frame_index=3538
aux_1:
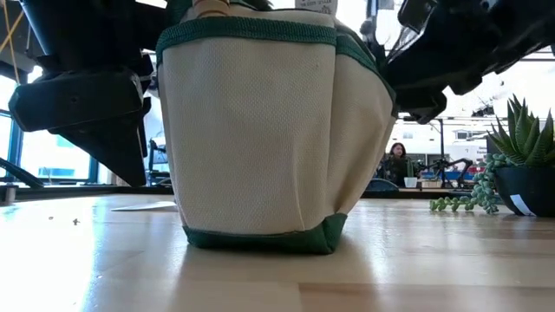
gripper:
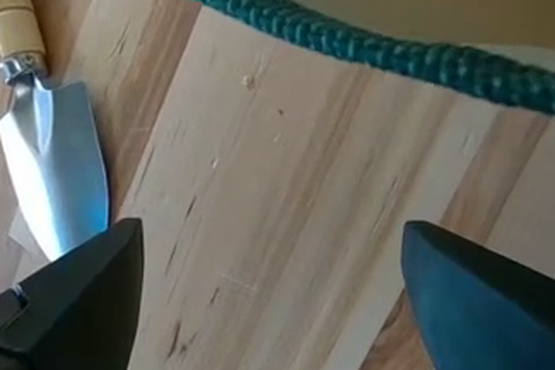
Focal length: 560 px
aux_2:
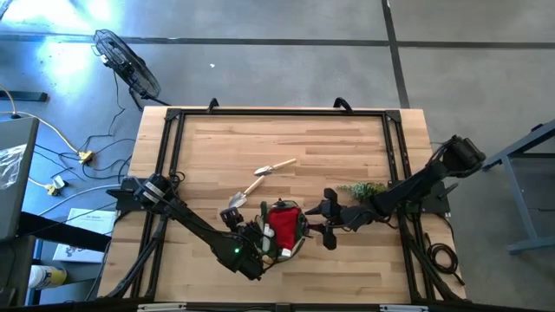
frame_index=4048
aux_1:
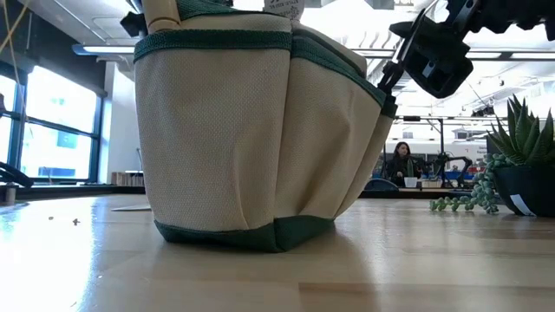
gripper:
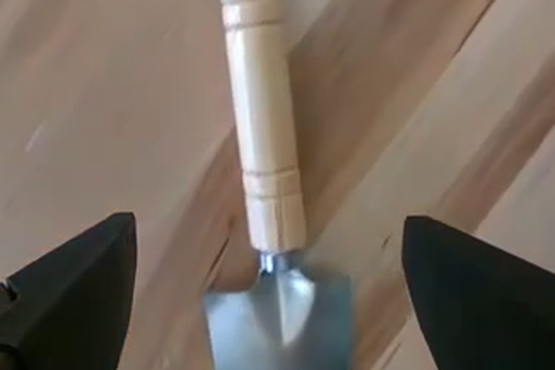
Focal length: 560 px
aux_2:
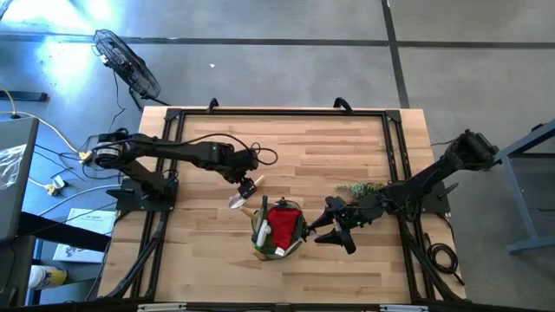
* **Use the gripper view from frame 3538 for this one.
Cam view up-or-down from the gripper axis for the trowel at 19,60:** up
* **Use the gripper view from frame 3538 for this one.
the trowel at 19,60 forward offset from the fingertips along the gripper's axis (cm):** 9.4
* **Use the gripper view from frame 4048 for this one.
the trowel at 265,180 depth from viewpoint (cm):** 16.3
